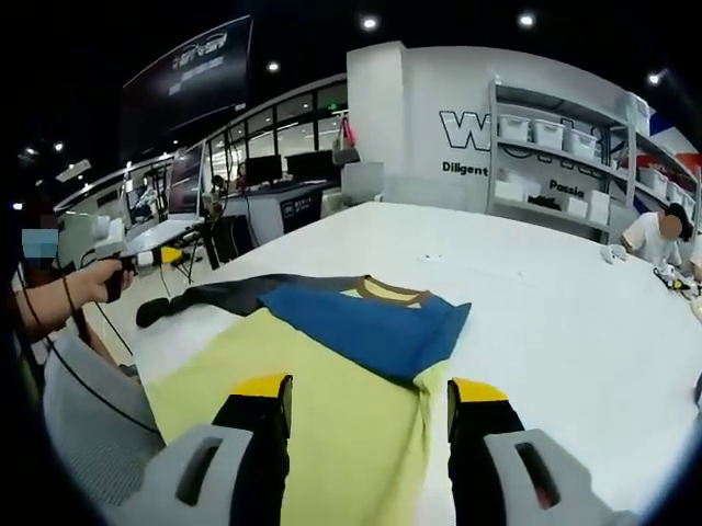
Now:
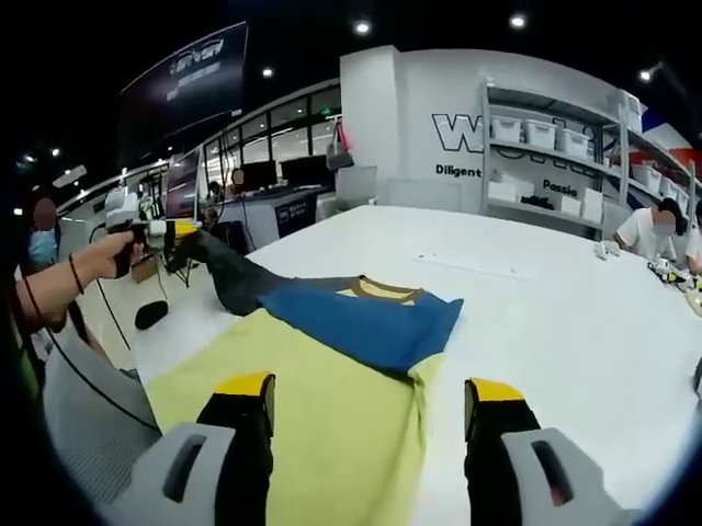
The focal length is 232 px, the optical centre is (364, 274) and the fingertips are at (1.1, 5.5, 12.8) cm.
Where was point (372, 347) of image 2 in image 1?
[377, 352]
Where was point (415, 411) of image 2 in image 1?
[419, 419]
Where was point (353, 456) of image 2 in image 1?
[356, 463]
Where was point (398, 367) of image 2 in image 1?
[404, 374]
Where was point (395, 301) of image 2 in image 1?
[401, 304]
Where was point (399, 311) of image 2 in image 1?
[405, 314]
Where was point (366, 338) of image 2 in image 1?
[371, 342]
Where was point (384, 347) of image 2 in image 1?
[389, 353]
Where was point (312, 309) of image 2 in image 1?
[315, 310]
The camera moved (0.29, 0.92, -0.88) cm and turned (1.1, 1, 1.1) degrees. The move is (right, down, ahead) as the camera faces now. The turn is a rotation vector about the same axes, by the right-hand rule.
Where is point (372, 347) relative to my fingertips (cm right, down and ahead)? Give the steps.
Match in image 1: (377, 352)
Lens distortion: small
Corrected for the turn = (377, 352) rotated by (-1.1, -1, -1.1) degrees = (375, 357)
Disparity in y = 357 - 347 = 10 px
Pixels from centre = 357 - 274 = 83 px
Depth = (focal length * move down - pixels from centre * move ahead) / disparity = (232 * 0.92 - 83 * (-0.88)) / 10 = (213.44 - (-73.04)) / 10 = 286.48 / 10 = 28.6 cm
Right of the camera ~ 1.0 cm
Down from the camera ~ 9.3 cm
Offset = (right, down, depth) - fingertips = (1.0, 9.3, 28.6) - (1.1, 5.5, 12.8) = (-0.1, 3.8, 15.8) cm
Between the fingers? no
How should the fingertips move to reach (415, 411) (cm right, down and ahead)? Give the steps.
Match in image 1: (419, 419)
Lens distortion: too large to triangulate
Depth by eye ~ 19.9 cm
Right of the camera ~ 5.0 cm
Down from the camera ~ 13.7 cm
Offset = (right, down, depth) - fingertips = (5.0, 13.7, 19.9) - (1.1, 5.5, 12.8) = (3.9, 8.2, 7.1) cm
Between the fingers? no
